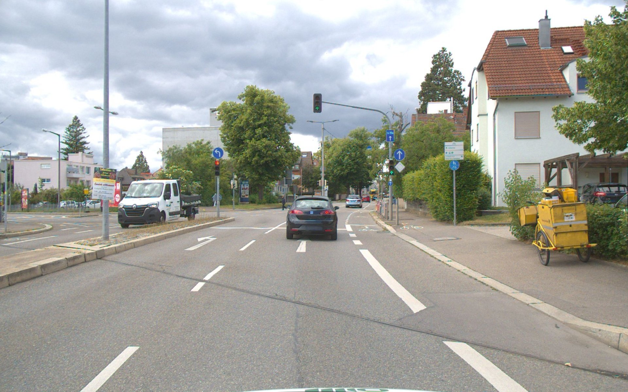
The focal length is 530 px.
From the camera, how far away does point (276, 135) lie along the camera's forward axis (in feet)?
222

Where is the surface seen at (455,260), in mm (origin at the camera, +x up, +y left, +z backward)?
(-1516, -3192, -12408)

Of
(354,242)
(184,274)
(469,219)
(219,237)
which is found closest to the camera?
(184,274)

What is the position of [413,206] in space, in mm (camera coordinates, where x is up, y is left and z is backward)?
(-1011, -7066, -39312)

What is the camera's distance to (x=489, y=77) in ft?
99.5

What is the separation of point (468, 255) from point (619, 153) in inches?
162

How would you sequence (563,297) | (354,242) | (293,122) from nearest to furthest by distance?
(563,297) < (354,242) < (293,122)

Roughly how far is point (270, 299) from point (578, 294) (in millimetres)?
4699

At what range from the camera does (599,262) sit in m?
10.5

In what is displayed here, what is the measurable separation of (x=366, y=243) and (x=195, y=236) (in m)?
6.47

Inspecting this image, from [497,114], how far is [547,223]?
19.8 m

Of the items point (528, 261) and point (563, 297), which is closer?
point (563, 297)

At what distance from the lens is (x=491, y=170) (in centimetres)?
3155

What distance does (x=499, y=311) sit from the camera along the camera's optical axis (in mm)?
7175

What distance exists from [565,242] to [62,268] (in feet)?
32.2

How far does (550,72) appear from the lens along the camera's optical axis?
30.0m

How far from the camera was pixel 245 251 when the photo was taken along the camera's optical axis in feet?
46.6

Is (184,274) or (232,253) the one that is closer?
(184,274)

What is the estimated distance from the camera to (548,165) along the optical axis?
89.5ft

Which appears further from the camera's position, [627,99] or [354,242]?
[354,242]

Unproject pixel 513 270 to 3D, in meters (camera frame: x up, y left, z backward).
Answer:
(-1.47, -3.82, -10.40)

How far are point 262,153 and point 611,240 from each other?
55815 millimetres

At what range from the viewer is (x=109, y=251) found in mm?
12705
